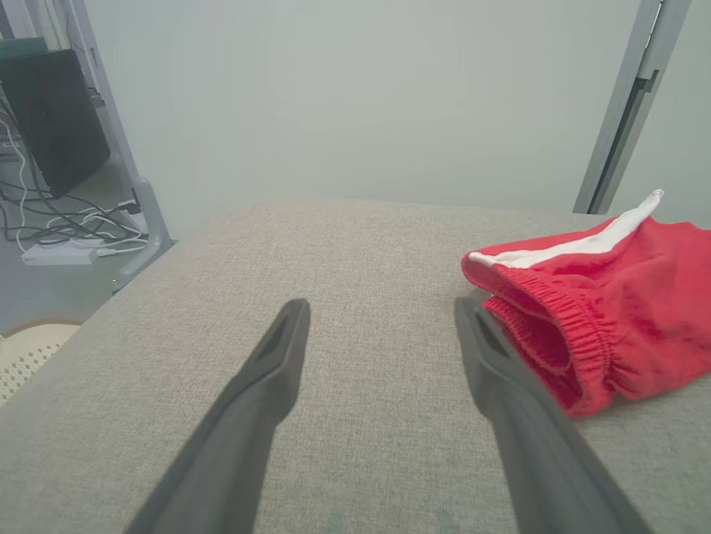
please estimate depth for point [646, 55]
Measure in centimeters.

50.6 centimeters.

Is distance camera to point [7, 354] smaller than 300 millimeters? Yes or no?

No.

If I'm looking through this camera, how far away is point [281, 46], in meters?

0.586 meters.

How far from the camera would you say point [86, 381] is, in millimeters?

237 millimeters.

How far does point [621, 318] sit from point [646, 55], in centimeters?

58.3 centimeters.

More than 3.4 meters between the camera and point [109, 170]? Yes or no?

No.

